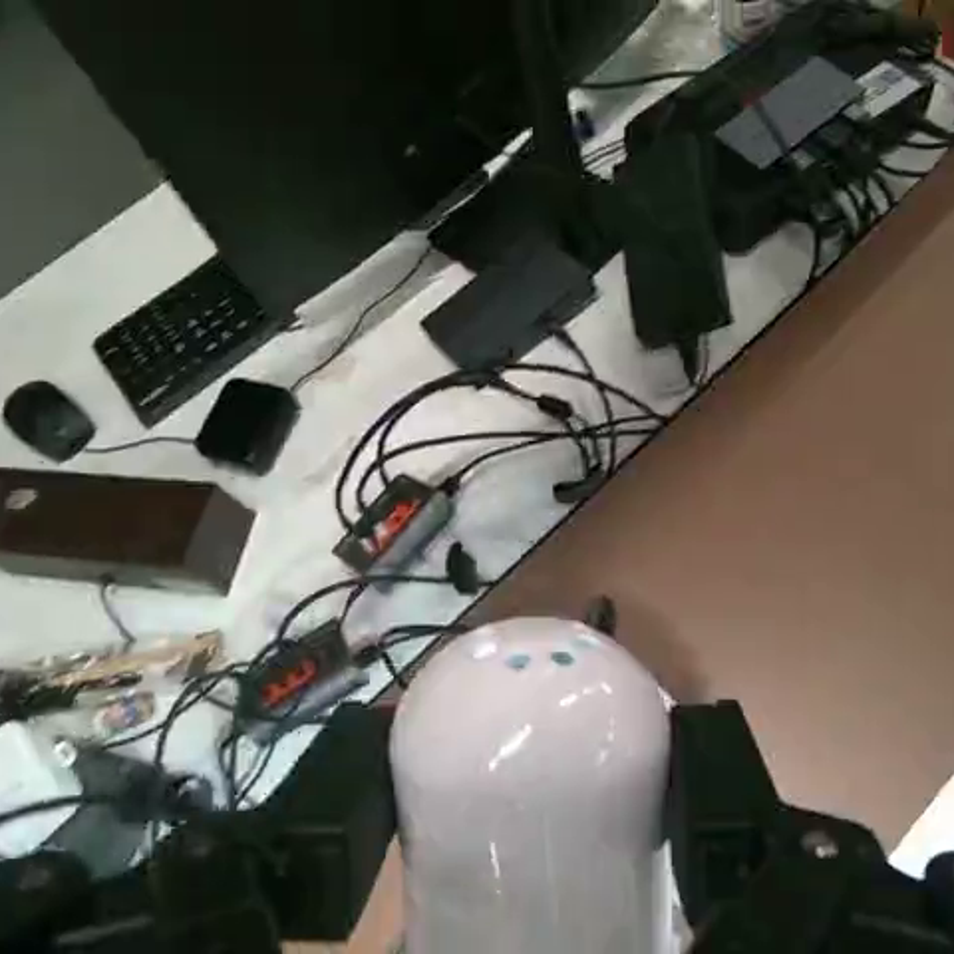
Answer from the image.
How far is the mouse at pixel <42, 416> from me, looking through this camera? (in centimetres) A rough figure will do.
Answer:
The mouse at pixel <42, 416> sits about 74 cm away.
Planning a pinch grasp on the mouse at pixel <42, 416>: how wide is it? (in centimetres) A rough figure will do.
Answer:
6 cm or so.
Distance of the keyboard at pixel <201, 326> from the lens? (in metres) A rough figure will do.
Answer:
About 0.79 m.
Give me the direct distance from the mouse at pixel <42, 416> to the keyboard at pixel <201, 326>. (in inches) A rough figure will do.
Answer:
Approximately 7 in.
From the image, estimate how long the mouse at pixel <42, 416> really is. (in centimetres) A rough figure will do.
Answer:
Approximately 8 cm.
